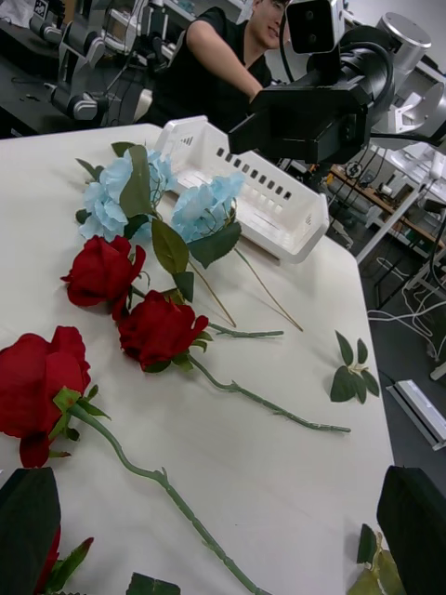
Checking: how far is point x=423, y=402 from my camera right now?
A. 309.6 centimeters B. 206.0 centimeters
B
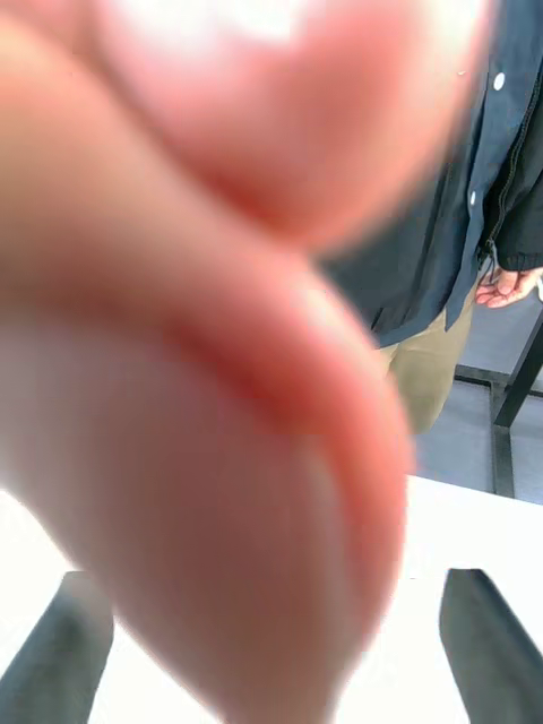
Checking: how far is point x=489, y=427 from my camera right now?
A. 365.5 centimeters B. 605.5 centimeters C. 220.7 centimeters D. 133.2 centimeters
D
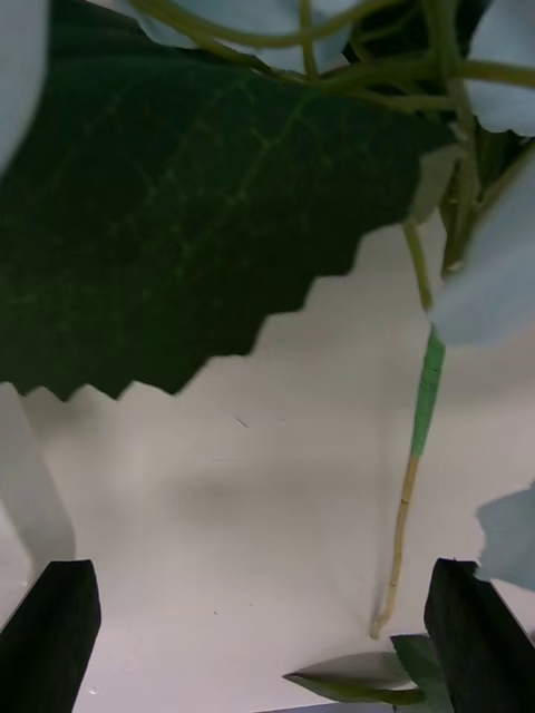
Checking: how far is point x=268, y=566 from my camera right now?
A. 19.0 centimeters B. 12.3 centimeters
A
